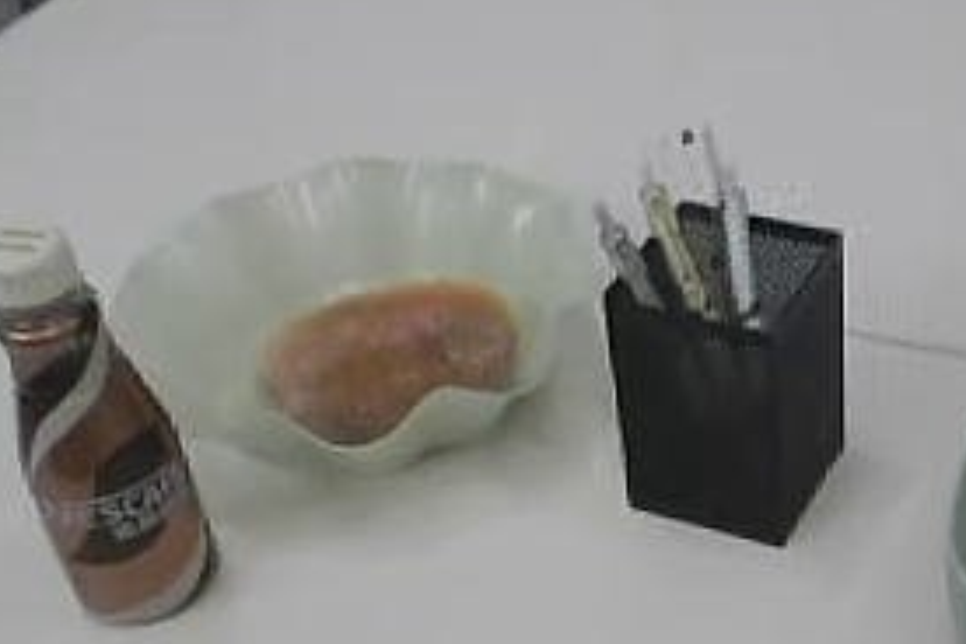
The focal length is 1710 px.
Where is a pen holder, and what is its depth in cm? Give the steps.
Position in the image: (729, 407)
Endpoints: (617, 381), (841, 381)
Size in the image = 841 − 617 = 224 px
Real size ≈ 9.3 cm
Distance = focal length × real size ÷ size in the image = 1710 × 9.3 ÷ 224 = 71.0 cm
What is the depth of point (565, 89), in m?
1.00
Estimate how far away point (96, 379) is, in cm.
63.4
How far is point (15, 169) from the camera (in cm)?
98.6
